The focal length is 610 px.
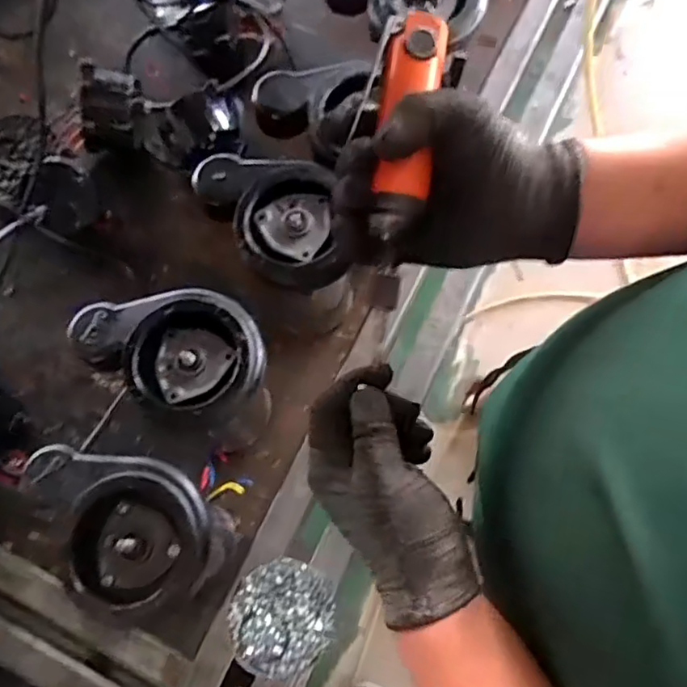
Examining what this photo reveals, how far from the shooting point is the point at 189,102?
73.2 centimetres

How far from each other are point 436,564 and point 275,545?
0.334 metres

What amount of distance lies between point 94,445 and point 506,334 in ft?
3.488

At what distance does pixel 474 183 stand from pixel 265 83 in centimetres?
32.0

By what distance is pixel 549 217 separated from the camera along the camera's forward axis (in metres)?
0.373

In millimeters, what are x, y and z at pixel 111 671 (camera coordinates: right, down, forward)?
(-237, 335, 611)

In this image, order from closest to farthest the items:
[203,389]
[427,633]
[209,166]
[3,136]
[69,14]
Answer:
[427,633], [203,389], [209,166], [3,136], [69,14]

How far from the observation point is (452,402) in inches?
58.59

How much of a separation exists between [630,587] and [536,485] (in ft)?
0.268

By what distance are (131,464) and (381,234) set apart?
0.911 ft

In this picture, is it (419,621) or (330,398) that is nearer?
(419,621)

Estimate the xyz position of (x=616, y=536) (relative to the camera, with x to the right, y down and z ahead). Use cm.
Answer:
(12.2, 8.6, 27.4)

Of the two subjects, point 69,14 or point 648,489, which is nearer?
point 648,489

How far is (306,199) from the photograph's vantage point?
56.5 centimetres

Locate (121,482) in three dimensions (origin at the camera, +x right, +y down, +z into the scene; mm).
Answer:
(-175, 110, 475)

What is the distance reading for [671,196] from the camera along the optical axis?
14.36 inches

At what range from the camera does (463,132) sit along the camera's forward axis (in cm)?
35.3

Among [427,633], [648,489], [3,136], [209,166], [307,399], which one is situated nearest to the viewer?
[648,489]

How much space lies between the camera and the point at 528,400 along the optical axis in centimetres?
38.8

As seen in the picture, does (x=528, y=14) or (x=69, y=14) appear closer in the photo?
(x=528, y=14)

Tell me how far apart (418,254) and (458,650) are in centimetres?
23.5

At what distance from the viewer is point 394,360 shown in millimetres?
716

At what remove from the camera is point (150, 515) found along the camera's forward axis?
0.487 meters
